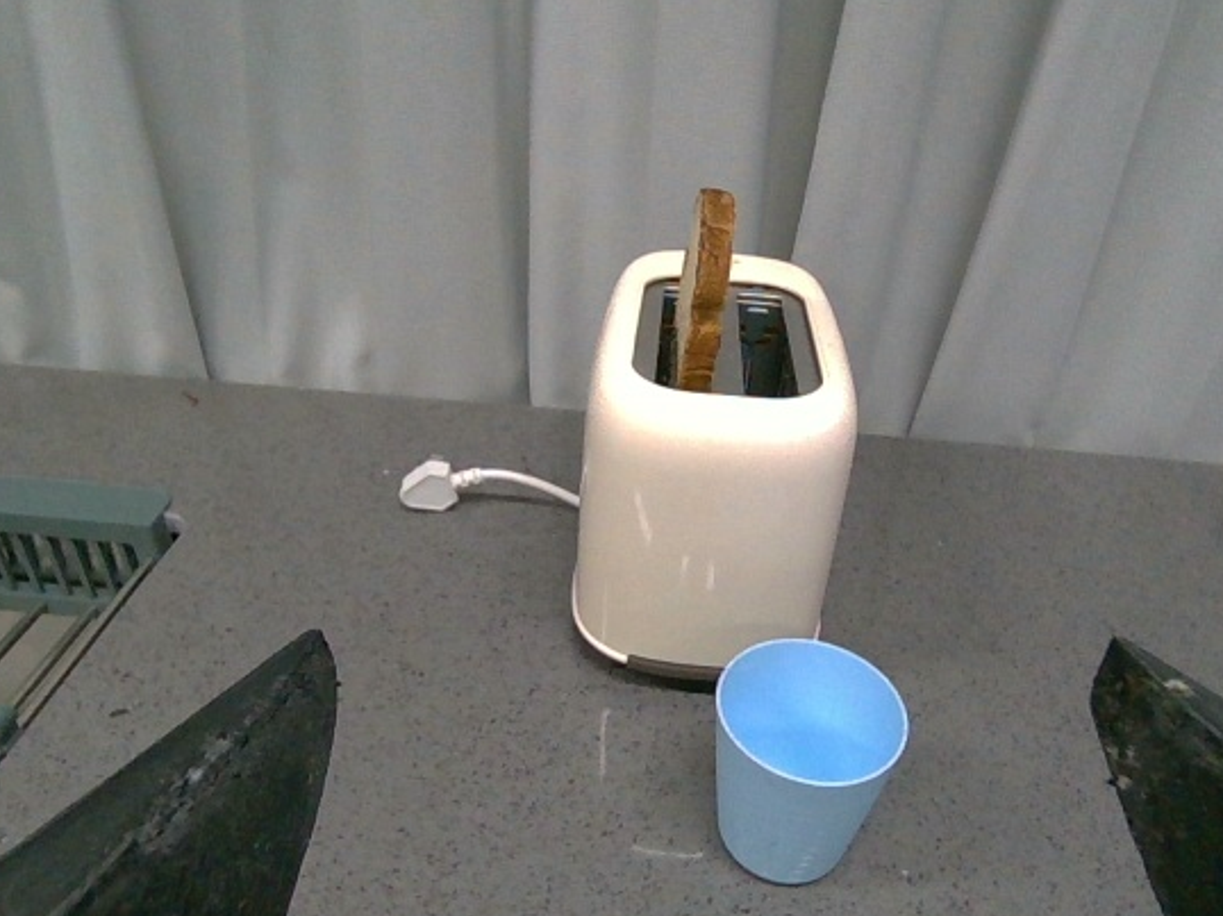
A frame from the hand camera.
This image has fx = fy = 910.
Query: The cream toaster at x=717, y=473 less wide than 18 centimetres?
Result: Yes
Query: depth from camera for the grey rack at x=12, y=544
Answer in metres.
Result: It's about 0.595 metres away.
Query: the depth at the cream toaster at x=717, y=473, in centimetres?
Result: It's about 40.8 centimetres away.
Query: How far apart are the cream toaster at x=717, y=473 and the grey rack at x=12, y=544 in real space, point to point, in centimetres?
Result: I get 48.6 centimetres.
